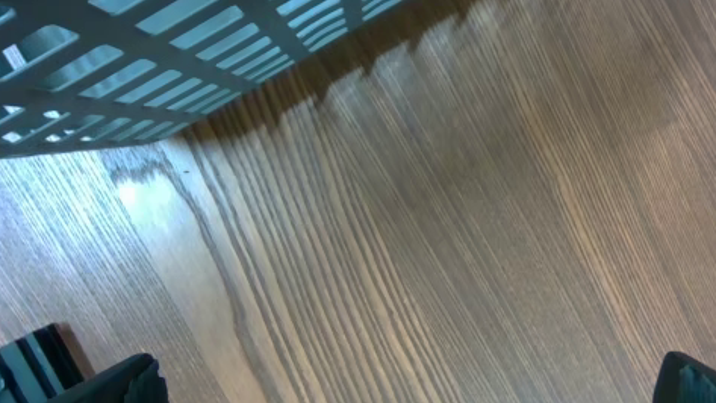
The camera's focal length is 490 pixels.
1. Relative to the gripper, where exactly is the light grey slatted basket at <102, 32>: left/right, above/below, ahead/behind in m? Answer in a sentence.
For the jaws to reach the light grey slatted basket at <102, 32>, they need to travel 0.086 m left, 0.056 m up and 0.073 m forward.
